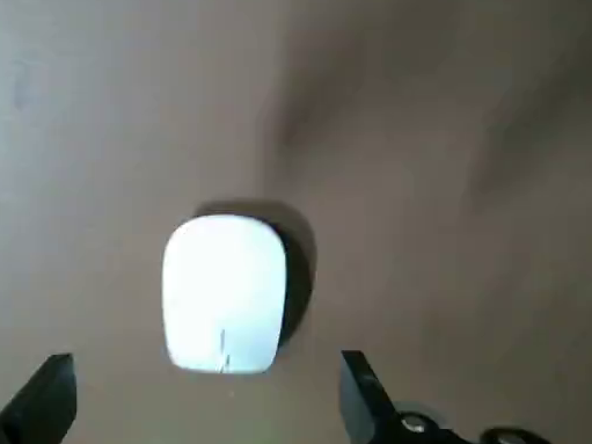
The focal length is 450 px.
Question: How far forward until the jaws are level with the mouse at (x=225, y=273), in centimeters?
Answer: In the gripper's forward direction, the gap from the tips to the mouse at (x=225, y=273) measures 5.4 cm.

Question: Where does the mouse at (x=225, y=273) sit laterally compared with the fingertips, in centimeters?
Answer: The side-to-side move that centers the gripper on the mouse at (x=225, y=273) is 0.4 cm to the right.

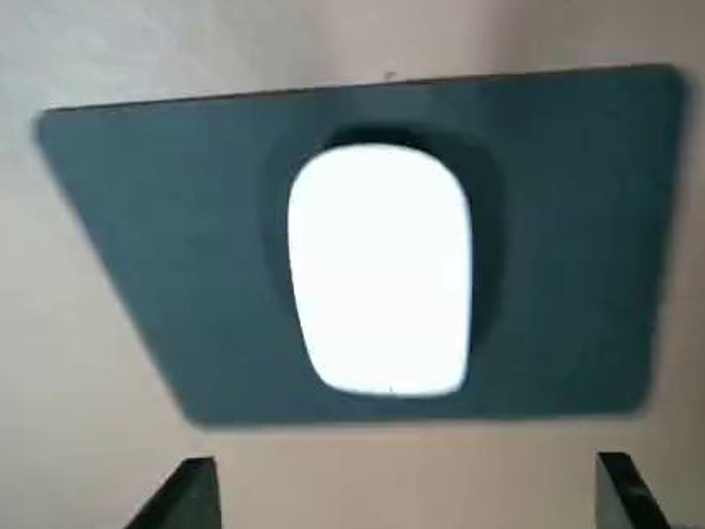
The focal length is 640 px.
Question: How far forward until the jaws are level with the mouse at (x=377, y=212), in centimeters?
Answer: In the gripper's forward direction, the gap from the tips to the mouse at (x=377, y=212) measures 3.9 cm.

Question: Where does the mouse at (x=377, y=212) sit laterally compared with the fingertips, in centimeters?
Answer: The side-to-side move that centers the gripper on the mouse at (x=377, y=212) is 1.2 cm to the left.

